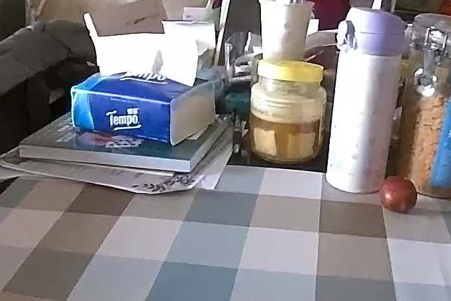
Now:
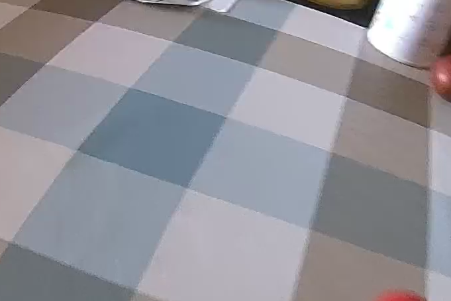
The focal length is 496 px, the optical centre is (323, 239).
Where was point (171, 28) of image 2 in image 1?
[178, 210]
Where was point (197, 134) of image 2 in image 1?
[221, 284]
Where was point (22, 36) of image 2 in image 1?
[68, 235]
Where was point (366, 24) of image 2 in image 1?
[323, 169]
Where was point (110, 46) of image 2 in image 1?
[138, 232]
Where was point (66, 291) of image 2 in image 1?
out of view
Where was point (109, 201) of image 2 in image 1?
out of view
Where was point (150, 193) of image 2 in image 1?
out of view
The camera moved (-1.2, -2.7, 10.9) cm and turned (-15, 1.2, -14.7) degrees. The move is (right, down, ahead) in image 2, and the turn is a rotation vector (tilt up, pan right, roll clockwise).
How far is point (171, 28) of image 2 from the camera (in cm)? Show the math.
Match in image 1: (178, 210)
Lens distortion: too large to triangulate
Depth: about 32.5 cm
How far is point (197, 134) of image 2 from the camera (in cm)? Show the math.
Match in image 1: (221, 284)
Lens distortion: too large to triangulate
Depth: about 26.2 cm
